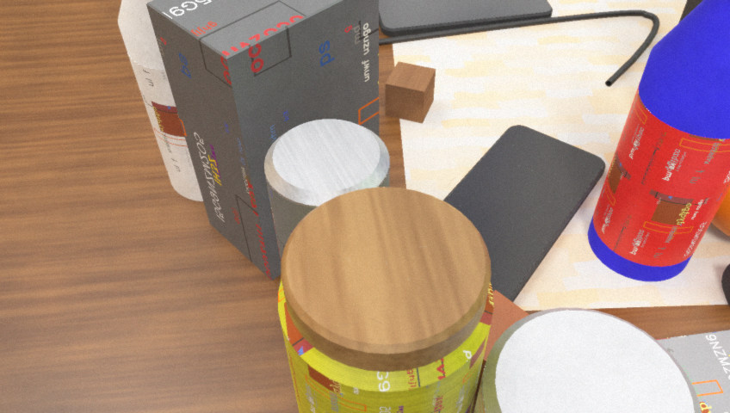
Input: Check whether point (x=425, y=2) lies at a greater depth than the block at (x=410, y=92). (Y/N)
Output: Y
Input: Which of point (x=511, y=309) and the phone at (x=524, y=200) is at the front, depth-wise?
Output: point (x=511, y=309)
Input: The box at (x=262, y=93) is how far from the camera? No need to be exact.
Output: ~305 mm
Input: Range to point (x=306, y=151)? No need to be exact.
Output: ~274 mm
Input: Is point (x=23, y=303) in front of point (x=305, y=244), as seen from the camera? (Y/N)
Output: N
